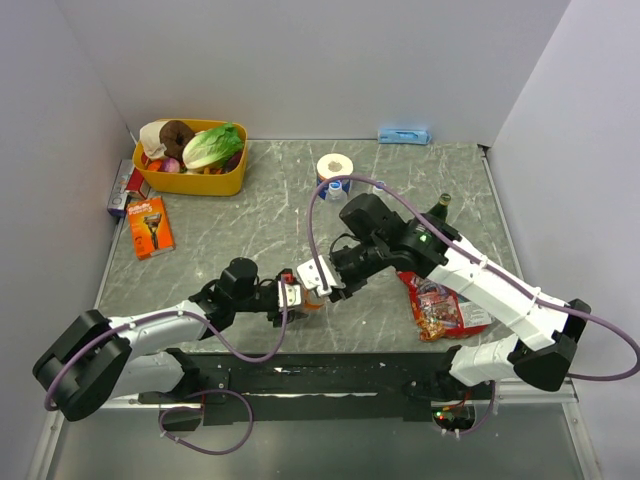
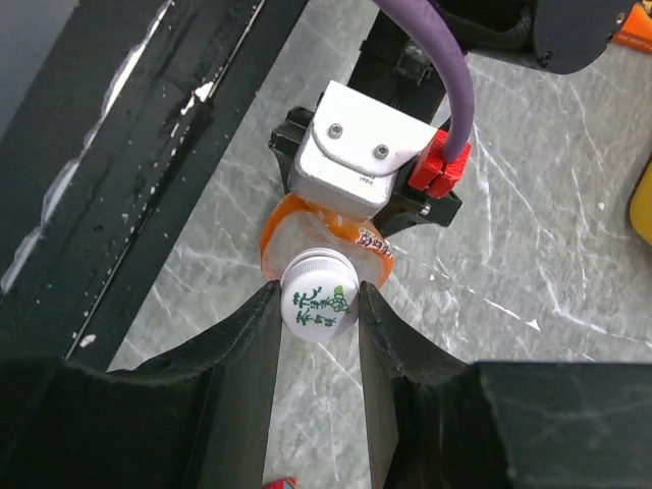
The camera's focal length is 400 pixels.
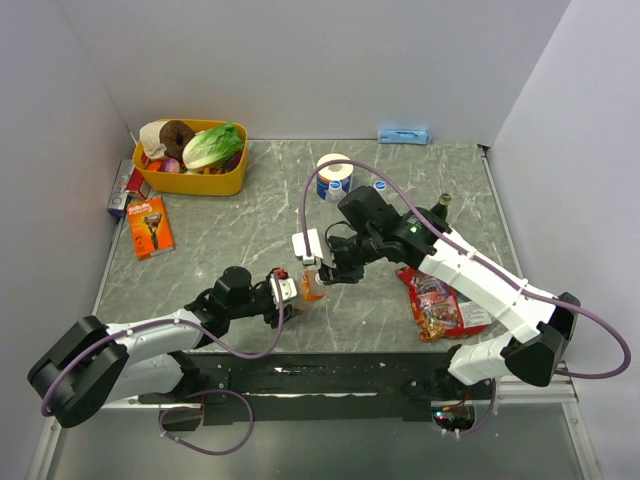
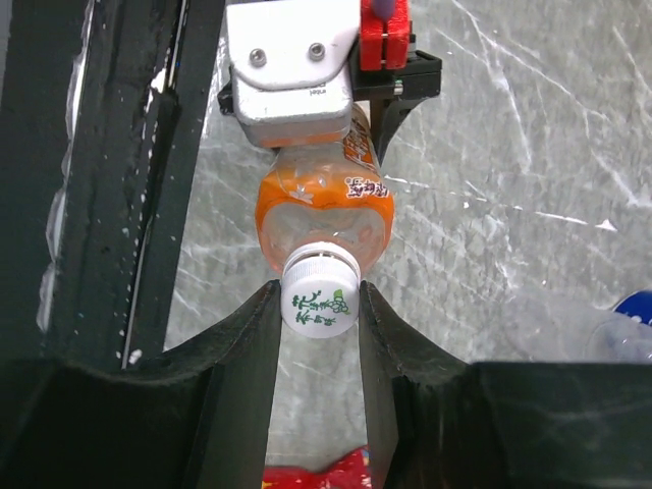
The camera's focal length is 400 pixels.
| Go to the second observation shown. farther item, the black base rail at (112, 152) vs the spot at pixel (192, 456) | the black base rail at (112, 152) |
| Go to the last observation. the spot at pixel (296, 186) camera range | 183 millimetres |
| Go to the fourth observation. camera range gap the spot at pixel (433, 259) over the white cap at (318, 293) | 249 millimetres |
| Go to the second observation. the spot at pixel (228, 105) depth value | 368 millimetres |
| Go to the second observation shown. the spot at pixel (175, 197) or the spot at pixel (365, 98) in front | the spot at pixel (365, 98) |
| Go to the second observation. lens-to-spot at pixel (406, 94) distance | 222 millimetres |
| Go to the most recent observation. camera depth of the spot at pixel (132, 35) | 327 millimetres |
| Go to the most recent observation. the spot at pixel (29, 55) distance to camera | 314 millimetres |
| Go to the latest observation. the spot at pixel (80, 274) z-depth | 341 millimetres |
